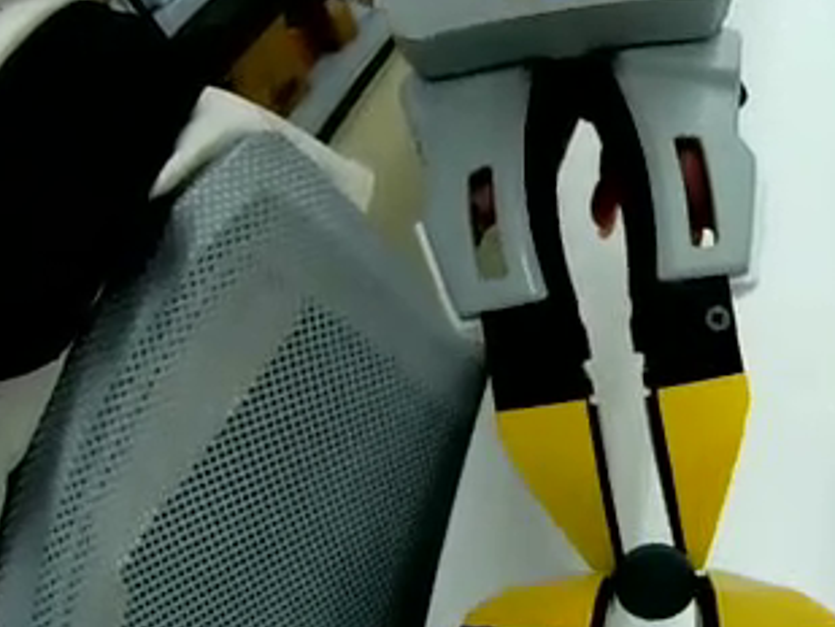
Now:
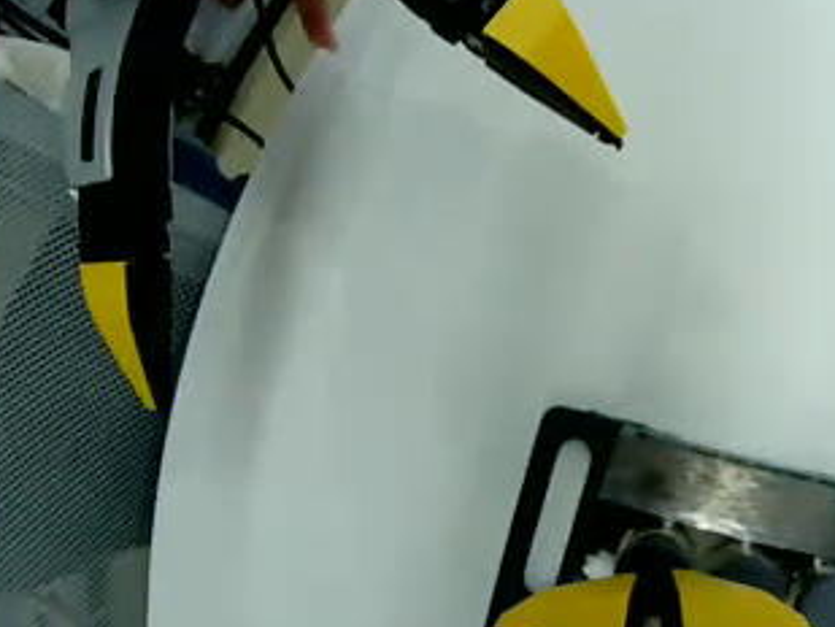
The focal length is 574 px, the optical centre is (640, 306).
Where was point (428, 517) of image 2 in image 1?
[795, 554]
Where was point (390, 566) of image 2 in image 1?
hidden
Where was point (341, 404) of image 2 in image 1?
hidden
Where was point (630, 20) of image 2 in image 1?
[828, 173]
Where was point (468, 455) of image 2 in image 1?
[819, 494]
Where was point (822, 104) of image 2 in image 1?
out of view
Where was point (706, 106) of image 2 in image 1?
out of view
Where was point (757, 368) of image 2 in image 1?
out of view
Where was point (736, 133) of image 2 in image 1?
out of view
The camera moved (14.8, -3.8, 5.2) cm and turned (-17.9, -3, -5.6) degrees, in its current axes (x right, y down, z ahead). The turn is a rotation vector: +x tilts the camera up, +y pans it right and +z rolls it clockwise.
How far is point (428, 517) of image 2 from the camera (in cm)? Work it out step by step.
Same point in image 1: (795, 554)
Lens distortion: too large to triangulate
Depth ≈ 18.9 cm
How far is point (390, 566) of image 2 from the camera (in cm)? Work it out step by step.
Same point in image 1: hidden, so can't triangulate
Depth ≈ 18.5 cm
